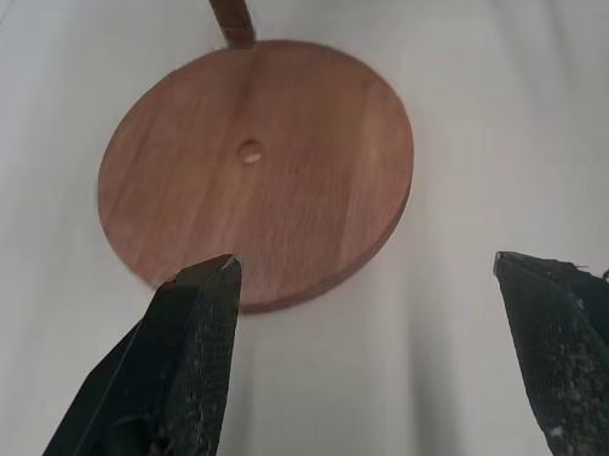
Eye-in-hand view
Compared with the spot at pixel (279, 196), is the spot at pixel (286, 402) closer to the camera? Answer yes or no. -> Yes
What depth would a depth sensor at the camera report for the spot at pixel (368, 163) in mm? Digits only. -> 207
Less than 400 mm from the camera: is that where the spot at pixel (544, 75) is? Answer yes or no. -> Yes
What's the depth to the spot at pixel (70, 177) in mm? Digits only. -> 247
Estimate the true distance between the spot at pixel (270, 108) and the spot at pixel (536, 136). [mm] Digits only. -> 124
